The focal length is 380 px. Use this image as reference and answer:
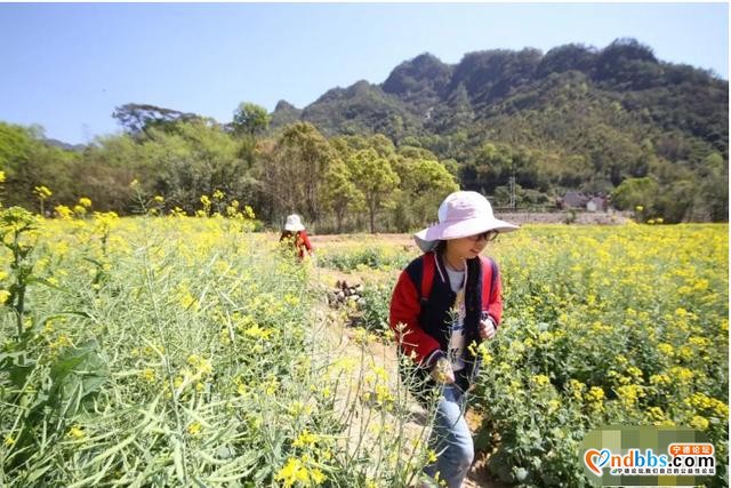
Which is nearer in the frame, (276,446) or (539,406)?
(276,446)

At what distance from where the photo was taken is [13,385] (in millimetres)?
1120

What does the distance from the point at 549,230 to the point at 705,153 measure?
57.4m

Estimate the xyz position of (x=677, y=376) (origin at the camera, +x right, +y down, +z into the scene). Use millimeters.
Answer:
(2084, 884, 2537)

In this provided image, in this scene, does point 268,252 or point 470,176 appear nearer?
point 268,252

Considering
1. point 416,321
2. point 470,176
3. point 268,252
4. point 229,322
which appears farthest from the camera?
point 470,176

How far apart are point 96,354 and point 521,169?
7364cm

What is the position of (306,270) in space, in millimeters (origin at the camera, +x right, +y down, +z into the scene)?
(-516, 230, 3336)

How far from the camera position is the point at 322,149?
2330 centimetres

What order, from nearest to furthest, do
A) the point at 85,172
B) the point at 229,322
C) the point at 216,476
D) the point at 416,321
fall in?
1. the point at 216,476
2. the point at 229,322
3. the point at 416,321
4. the point at 85,172

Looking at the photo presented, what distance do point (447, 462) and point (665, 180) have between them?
223ft

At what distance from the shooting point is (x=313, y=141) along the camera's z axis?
23.0 m

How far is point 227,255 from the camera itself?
9.71 ft

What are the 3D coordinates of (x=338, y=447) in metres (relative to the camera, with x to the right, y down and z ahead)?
(-0.10, 0.76, 1.42)

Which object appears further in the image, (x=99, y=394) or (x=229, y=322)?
(x=229, y=322)

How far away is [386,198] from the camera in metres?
23.7

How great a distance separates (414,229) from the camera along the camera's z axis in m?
22.8

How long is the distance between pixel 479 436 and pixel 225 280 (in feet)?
6.76

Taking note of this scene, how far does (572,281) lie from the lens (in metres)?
5.20

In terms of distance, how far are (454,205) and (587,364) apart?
7.27ft

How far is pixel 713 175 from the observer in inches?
1431

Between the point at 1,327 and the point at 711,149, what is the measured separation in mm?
80541

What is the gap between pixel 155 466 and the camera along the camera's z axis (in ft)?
3.04
